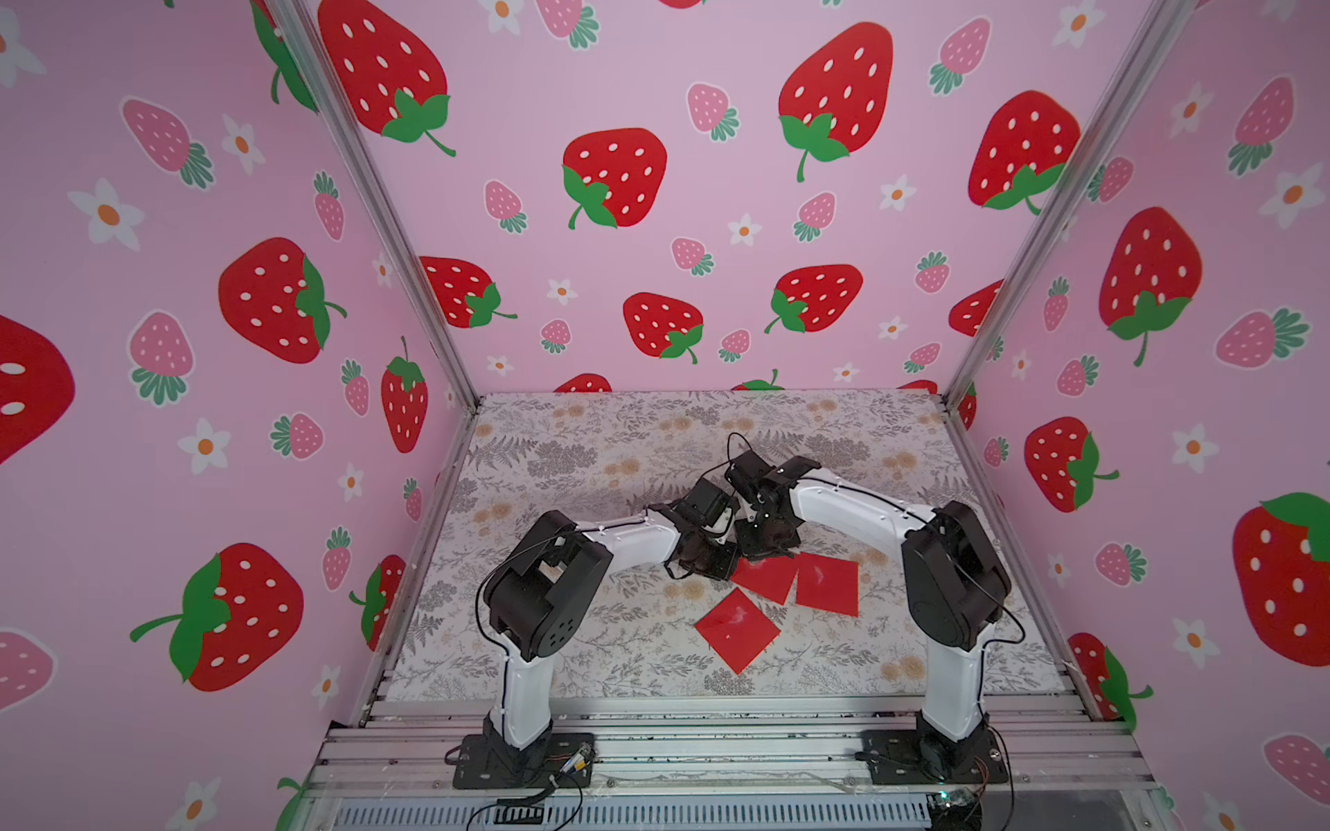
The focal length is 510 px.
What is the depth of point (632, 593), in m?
0.927
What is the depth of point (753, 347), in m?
1.170
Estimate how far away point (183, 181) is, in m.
0.561
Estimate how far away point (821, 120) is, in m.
0.817
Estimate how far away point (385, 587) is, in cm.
93.0
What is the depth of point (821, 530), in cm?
101.2
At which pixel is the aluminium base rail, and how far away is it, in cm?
(661, 763), 76.3 cm
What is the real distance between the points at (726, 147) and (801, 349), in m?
0.464
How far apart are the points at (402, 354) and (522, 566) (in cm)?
68.0
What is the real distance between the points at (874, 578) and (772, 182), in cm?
74.4
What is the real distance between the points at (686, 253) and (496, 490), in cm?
62.8
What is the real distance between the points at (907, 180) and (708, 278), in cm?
39.4
